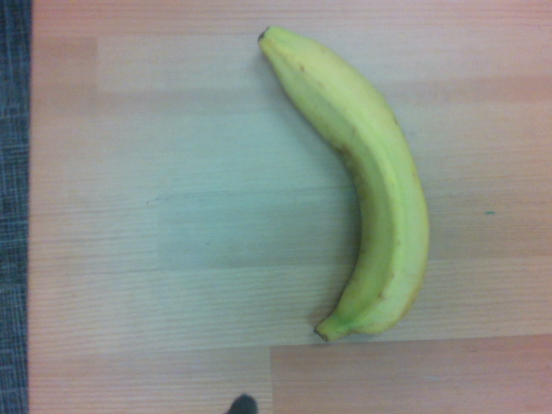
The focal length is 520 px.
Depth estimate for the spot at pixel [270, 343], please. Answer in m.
0.293 metres
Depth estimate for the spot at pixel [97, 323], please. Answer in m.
0.289 metres
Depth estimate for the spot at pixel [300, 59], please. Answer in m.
0.270 metres
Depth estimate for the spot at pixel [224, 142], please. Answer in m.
0.299 metres
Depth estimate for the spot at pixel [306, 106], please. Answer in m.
0.277 metres
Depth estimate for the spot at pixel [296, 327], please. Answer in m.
0.294 metres
